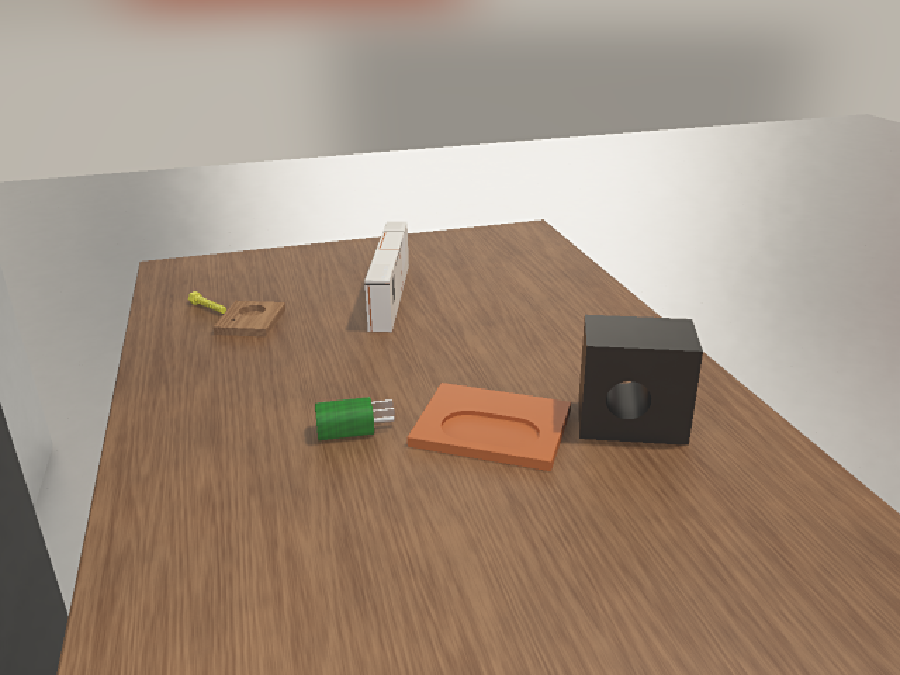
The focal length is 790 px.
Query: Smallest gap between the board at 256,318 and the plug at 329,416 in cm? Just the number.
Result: 17.9
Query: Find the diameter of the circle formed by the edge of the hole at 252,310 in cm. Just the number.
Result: 2.8
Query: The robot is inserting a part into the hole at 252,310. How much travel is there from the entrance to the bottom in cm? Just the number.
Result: 0.7
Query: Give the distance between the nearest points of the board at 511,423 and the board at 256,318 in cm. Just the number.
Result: 20.9
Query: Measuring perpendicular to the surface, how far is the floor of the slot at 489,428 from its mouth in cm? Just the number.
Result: 0.4
